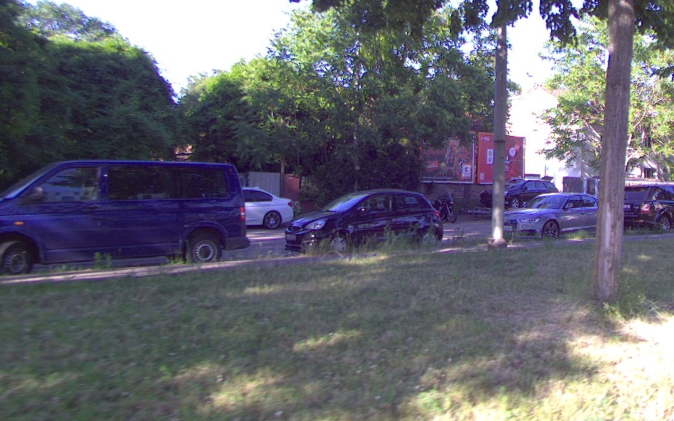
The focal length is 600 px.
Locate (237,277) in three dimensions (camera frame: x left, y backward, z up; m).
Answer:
(1.18, -7.56, -0.78)

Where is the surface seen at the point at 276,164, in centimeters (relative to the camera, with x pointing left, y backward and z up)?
(248, -2623, 193)

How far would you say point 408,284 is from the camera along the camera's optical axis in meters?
7.33

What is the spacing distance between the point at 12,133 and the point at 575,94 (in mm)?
32598

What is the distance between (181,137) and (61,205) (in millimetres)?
15374

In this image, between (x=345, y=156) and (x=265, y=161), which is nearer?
(x=265, y=161)

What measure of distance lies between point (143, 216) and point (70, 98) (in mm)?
14194

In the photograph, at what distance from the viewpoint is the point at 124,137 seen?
22.0 meters

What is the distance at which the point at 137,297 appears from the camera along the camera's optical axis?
6.69m

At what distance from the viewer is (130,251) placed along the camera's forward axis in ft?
35.8

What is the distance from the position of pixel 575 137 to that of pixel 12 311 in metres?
37.2

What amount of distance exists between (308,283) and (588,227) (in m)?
12.1

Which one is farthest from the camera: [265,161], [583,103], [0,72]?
[583,103]

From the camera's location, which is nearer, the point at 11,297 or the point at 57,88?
the point at 11,297

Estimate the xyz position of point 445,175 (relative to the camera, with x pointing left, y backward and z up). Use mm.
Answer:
(-5635, -30452, 1755)

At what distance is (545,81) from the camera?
131 ft

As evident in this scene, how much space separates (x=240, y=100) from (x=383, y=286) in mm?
18604

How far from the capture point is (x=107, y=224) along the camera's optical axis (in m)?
10.7

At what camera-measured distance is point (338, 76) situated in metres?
29.5

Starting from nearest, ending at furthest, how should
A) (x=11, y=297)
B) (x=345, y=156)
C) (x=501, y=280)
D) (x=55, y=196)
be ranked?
(x=11, y=297) → (x=501, y=280) → (x=55, y=196) → (x=345, y=156)

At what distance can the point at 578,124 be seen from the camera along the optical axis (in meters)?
38.8

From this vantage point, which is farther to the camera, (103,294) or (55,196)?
(55,196)

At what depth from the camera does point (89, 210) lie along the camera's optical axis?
1057 centimetres
